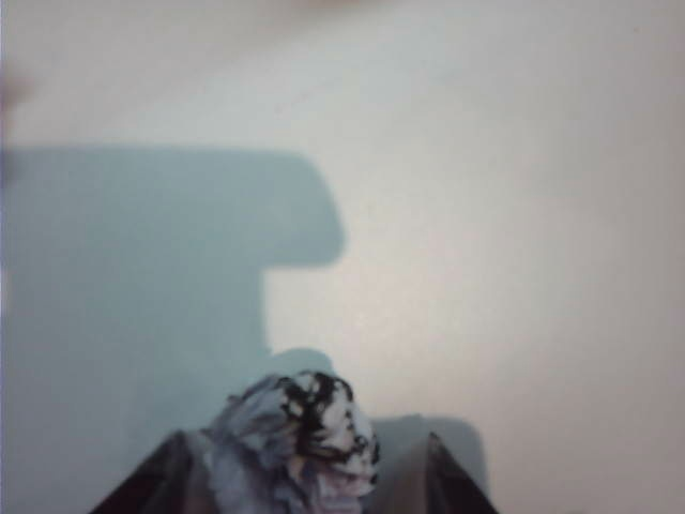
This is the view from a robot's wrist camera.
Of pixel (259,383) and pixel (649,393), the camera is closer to pixel (259,383).
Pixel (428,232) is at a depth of 11.2 centimeters.
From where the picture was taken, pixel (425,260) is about 11.2 centimeters away.
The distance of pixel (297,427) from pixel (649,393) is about 8.7 centimeters.
